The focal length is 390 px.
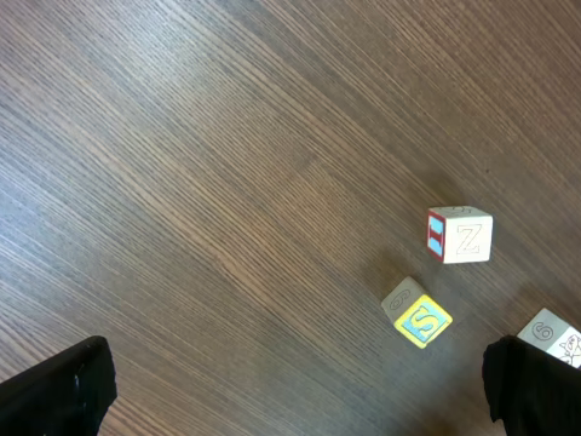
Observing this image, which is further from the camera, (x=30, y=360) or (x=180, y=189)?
(x=30, y=360)

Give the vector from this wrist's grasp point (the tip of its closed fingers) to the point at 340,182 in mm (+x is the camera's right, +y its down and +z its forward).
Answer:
(30, -57, 163)

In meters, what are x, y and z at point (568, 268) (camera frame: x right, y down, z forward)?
(0.207, 0.037, 0.281)

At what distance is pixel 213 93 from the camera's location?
24.3 cm

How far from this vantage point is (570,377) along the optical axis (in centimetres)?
6.9

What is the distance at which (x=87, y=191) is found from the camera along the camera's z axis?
0.253 meters

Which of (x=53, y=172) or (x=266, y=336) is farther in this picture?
(x=266, y=336)

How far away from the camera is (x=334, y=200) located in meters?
0.261

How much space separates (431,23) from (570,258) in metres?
0.197

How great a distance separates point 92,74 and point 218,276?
146 millimetres

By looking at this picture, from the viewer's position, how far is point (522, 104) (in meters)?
0.252

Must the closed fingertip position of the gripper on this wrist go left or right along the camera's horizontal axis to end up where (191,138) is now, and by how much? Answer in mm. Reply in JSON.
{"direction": "left", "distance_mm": 64}

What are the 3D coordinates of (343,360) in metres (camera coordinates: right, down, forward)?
(0.039, 0.106, 0.289)

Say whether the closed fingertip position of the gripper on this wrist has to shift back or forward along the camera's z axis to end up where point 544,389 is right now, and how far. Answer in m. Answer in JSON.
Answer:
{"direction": "back", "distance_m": 0.021}

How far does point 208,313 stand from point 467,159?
20.6cm

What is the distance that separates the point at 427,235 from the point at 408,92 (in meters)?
0.097

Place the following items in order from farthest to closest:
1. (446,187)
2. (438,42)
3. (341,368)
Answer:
1. (341,368)
2. (446,187)
3. (438,42)

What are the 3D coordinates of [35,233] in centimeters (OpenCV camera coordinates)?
(-16.3, 1.0, 25.7)

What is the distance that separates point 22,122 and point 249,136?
0.136m

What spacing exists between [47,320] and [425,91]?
0.294m

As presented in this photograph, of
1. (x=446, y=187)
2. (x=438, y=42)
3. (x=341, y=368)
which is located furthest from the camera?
(x=341, y=368)

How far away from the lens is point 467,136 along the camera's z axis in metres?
0.255

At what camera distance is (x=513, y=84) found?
249 millimetres

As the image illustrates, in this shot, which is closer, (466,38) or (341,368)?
(466,38)

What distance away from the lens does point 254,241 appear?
0.265 m

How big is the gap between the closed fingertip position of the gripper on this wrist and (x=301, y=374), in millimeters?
212

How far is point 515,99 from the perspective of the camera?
0.251 meters
